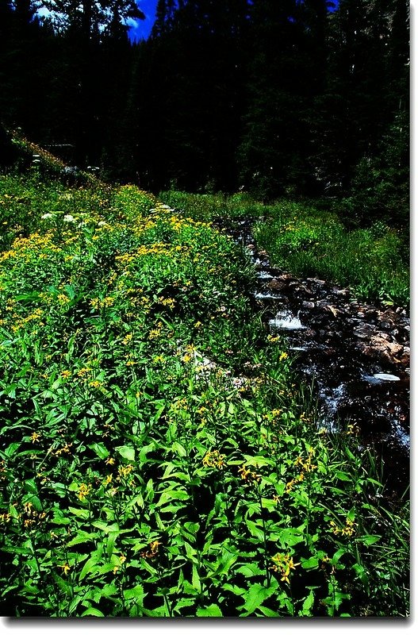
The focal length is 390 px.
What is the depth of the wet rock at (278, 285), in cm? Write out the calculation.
Edges: (268, 283), (286, 287)
Real size ≈ 33.1 cm
Size in pixels = √((286 − 268)² + (287 − 283)²) = 18 px
Distance from the camera = focal length × real size ÷ size in pixels = 390 × 33.1 ÷ 18 = 717.2 cm
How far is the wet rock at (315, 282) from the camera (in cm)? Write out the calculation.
Edges: (306, 279), (325, 285)
Real size ≈ 37.9 cm
Size in pixels = √((325 − 306)² + (285 − 279)²) = 20 px
Distance from the camera = focal length × real size ÷ size in pixels = 390 × 37.9 ÷ 20 = 739.0 cm
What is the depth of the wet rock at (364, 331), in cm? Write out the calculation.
Edges: (353, 330), (374, 330)
Real size ≈ 29.0 cm
Size in pixels = 374 − 353 = 21 px
Distance from the camera = focal length × real size ÷ size in pixels = 390 × 29.0 ÷ 21 = 538.6 cm
